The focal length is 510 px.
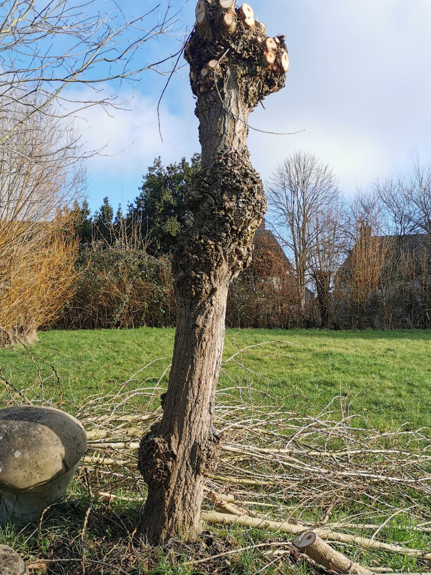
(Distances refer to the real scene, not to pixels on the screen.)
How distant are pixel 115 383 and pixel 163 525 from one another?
563 cm

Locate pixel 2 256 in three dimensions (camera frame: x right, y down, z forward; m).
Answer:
(-5.05, -0.73, 11.71)

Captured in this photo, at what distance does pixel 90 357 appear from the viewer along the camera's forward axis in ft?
35.8

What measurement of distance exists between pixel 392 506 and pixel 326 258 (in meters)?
17.0

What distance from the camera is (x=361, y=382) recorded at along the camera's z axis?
8.98 m

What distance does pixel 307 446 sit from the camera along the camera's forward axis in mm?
5126

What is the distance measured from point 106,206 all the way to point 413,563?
1833 centimetres

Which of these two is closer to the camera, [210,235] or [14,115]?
[210,235]

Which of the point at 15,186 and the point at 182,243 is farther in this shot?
the point at 15,186

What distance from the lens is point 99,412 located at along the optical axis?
530 cm

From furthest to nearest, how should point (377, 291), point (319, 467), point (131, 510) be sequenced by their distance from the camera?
point (377, 291), point (319, 467), point (131, 510)

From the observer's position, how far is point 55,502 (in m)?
3.46

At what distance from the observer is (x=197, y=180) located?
3.13m

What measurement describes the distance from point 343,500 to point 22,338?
34.3 ft

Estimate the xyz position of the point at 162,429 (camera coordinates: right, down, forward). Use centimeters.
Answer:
(-32, 85, 305)

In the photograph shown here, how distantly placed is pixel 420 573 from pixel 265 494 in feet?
4.14

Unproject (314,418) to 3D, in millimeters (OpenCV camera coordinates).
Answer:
(1017, 1344, 5329)

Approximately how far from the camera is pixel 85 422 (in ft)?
15.3

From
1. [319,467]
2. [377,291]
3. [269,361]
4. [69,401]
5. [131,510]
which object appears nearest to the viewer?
[131,510]

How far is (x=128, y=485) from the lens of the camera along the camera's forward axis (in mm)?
3953

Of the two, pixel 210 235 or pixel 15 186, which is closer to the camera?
pixel 210 235

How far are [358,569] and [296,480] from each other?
4.77ft

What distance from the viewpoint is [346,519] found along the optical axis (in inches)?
157
